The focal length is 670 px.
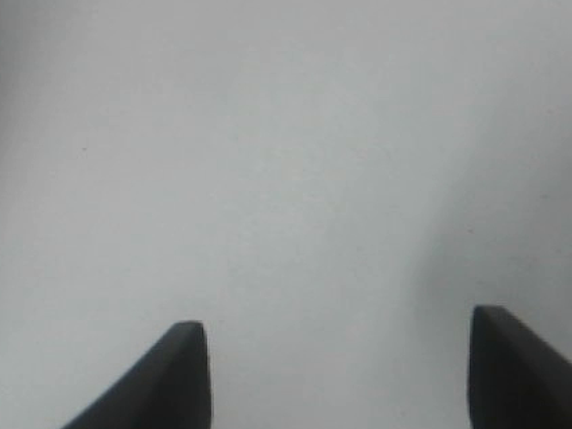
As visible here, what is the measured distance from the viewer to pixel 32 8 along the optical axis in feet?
0.804

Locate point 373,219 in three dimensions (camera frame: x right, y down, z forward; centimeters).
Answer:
(2.9, 0.2, 22.2)

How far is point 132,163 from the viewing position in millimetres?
243

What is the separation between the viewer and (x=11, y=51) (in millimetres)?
250

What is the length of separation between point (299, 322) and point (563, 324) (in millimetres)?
86

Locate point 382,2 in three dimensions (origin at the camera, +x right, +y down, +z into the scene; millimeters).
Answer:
(31, -68, 212)

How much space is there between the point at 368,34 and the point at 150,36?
7.6cm

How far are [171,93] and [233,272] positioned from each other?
6.6cm

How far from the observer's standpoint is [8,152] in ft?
0.839

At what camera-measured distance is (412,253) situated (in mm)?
220

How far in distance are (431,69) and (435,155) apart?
27 mm

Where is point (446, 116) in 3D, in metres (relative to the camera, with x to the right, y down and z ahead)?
(0.051, -0.031, 0.211)

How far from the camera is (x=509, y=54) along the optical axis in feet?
0.668

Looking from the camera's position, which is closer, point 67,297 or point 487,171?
point 487,171

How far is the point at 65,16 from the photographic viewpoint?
24.2 cm

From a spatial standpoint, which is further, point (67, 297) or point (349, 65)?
point (67, 297)

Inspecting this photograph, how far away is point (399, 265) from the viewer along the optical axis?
0.222 metres

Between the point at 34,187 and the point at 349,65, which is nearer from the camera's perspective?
the point at 349,65

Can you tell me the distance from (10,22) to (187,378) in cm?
19.1

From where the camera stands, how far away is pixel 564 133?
202 mm
